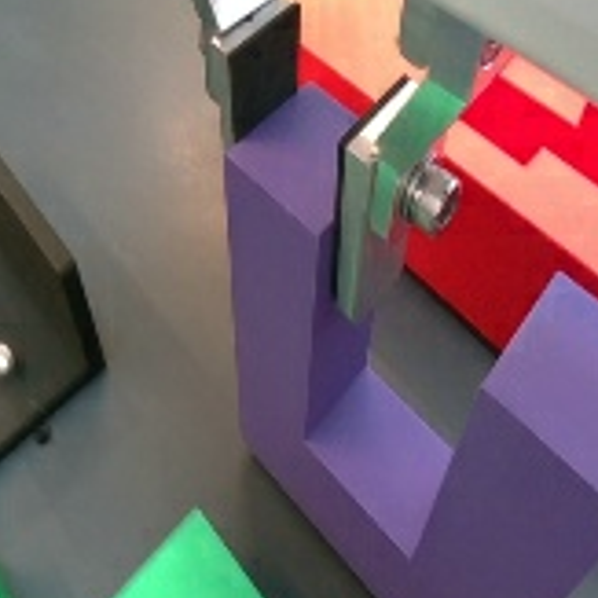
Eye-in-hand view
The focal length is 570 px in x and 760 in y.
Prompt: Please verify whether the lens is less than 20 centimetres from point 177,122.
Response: nope

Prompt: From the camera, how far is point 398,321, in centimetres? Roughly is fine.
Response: about 25 centimetres

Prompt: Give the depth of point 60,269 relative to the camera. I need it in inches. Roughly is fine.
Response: about 7 inches

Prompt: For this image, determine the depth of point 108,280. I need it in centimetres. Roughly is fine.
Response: about 25 centimetres

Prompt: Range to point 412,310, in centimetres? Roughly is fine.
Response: about 25 centimetres

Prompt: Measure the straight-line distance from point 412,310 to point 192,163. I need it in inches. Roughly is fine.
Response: about 5 inches

